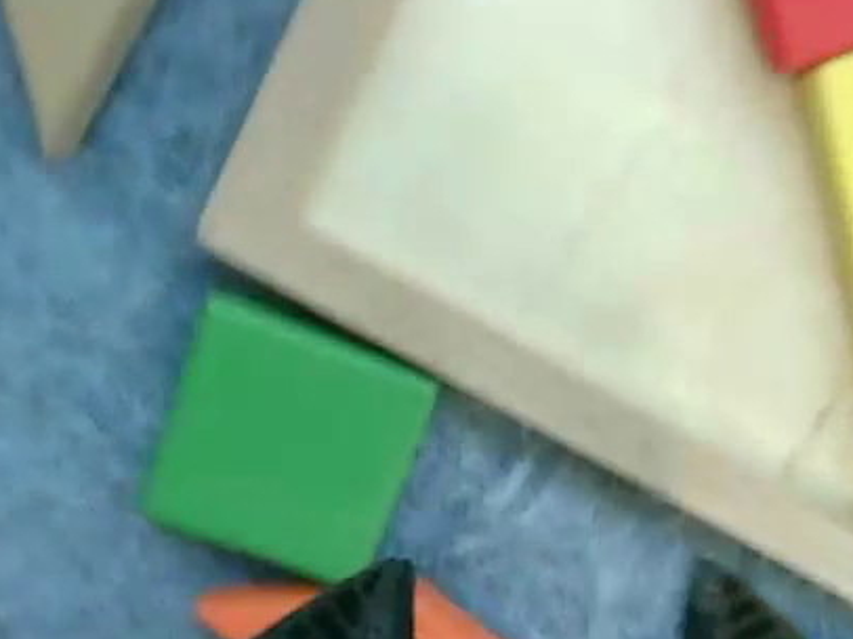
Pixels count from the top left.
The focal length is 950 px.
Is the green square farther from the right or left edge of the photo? Right.
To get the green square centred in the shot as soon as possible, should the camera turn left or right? Left.
